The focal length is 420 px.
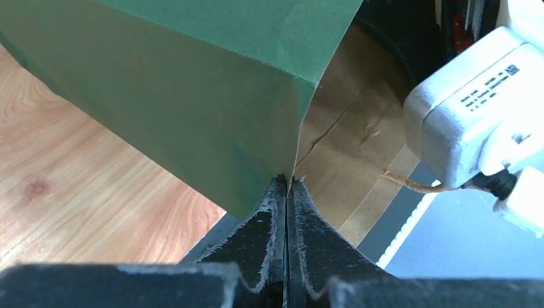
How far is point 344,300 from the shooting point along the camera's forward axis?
0.035 m

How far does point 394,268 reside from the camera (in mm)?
440

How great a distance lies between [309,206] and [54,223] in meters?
0.262

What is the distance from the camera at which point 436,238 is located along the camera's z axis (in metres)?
0.467

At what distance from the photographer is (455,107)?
12.2 centimetres

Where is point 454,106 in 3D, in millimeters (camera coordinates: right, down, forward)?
(55, -14, 123)

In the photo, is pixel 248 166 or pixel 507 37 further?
pixel 248 166

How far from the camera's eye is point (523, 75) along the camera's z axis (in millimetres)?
118

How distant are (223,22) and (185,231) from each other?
262 millimetres

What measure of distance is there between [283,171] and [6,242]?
253 millimetres

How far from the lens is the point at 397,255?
0.442 meters

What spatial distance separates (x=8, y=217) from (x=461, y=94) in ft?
0.998

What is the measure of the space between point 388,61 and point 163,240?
0.224 metres

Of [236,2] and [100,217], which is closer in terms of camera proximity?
[236,2]

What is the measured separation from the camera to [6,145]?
0.300m

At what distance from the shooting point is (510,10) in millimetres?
125

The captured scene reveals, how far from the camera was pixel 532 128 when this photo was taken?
122 mm

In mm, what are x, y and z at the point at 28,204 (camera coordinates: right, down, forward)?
(-172, 36, 305)

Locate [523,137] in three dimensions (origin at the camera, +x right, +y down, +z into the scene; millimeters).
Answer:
(76, -5, 122)

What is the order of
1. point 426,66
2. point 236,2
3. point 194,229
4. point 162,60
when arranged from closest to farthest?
1. point 236,2
2. point 162,60
3. point 426,66
4. point 194,229

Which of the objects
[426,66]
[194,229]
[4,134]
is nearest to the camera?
[426,66]

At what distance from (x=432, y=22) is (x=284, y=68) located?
0.153 m

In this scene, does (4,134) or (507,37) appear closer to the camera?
(507,37)
